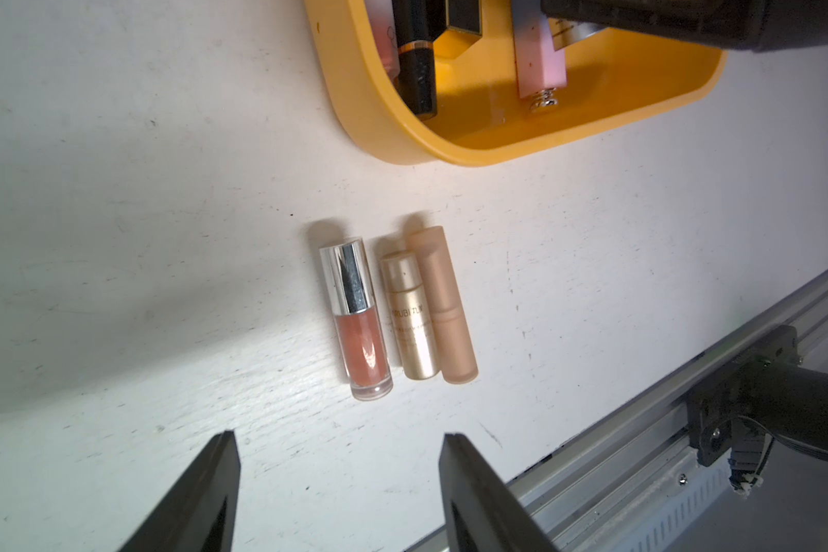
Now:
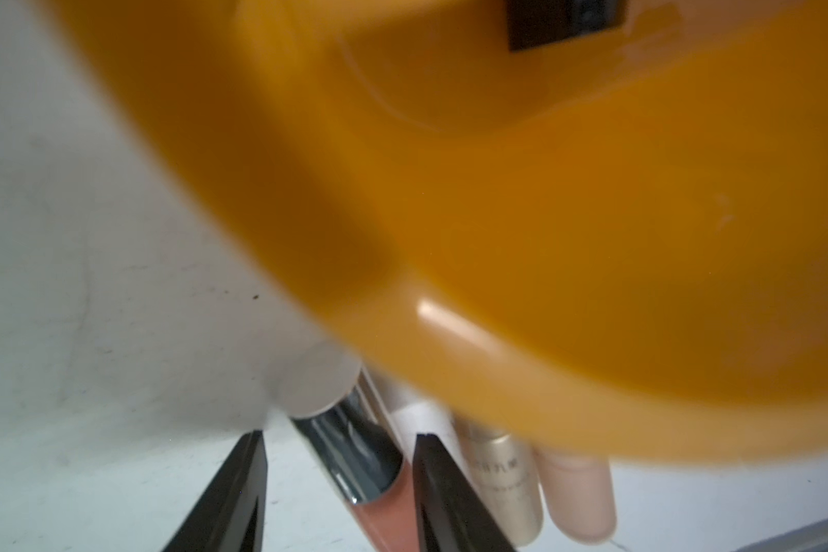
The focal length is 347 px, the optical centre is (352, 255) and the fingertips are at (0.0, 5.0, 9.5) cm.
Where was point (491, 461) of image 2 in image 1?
[405, 307]
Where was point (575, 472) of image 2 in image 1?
[449, 322]
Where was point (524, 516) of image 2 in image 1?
[425, 353]
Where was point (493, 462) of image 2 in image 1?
[406, 307]
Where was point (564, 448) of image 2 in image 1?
[442, 304]
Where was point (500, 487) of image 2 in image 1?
[410, 328]
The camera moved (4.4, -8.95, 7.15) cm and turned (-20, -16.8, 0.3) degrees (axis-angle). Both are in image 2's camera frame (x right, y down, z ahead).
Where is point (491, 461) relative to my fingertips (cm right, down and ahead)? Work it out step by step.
In image 1: (405, 307)
Lens distortion: small
Corrected for the turn = (405, 307) rotated by (20, 16.8, -0.3) degrees = (520, 182)
Disparity in y = 182 − 461 = -279 px
Pixels from centre = 182 − 255 = -73 px
Depth = (focal length × move down − pixels from centre × move ahead) / disparity = (347 × (-8.95) − (-73) × 7.15) / (-279) = (-3105.65 − (-521.95)) / (-279) = -2583.7 / (-279) = 9.3 cm
Right of the camera ≈ 3.7 cm
Down from the camera ≈ 5.2 cm
From the fingertips = (right, down, depth) − fingertips = (3.7, 5.2, 9.3) − (0.0, 5.0, 9.5) = (3.7, 0.2, -0.2) cm
If I closed now, would that point be between the fingertips? maybe
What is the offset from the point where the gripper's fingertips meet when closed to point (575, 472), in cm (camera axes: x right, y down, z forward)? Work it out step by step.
In image 1: (449, 322)
Lens distortion: small
Corrected for the turn = (449, 322) rotated by (20, 16.8, -0.3) degrees = (572, 199)
Disparity in y = 199 − 472 = -273 px
Pixels from centre = 199 − 255 = -56 px
Depth = (focal length × move down − pixels from centre × move ahead) / disparity = (347 × (-8.95) − (-56) × 7.15) / (-273) = (-3105.65 − (-400.4)) / (-273) = -2705.25 / (-273) = 9.9 cm
Right of the camera ≈ 6.4 cm
Down from the camera ≈ 5.8 cm
From the fingertips = (right, down, depth) − fingertips = (6.4, 5.8, 9.9) − (0.0, 5.0, 9.5) = (6.4, 0.8, 0.4) cm
If I closed now, would that point be between the fingertips? no
